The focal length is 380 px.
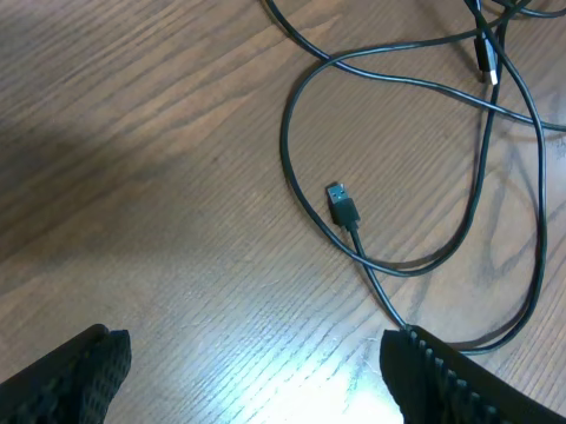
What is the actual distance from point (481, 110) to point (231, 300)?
0.262m

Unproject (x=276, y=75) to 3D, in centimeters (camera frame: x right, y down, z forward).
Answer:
(-0.5, -10.2, 28.7)

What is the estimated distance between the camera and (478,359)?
29.1 cm

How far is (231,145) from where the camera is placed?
10.56 inches

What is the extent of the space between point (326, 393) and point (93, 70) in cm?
26.9

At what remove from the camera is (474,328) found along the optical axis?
0.969 feet

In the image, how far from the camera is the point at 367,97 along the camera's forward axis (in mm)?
305

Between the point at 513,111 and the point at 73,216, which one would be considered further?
the point at 513,111

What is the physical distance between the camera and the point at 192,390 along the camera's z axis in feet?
0.766

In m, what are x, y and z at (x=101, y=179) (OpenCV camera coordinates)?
(-0.117, -0.021, 0.240)

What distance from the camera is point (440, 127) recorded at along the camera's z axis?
319mm

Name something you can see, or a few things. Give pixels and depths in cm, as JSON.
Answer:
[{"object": "plug", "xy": [342, 203], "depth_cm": 27.3}]

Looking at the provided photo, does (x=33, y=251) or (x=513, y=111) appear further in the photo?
(x=513, y=111)

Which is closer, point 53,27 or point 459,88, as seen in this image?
point 53,27

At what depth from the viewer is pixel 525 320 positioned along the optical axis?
30.7cm

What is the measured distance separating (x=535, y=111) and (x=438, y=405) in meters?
0.337

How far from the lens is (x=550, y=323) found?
1.033 feet

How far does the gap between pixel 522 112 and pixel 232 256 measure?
284 millimetres
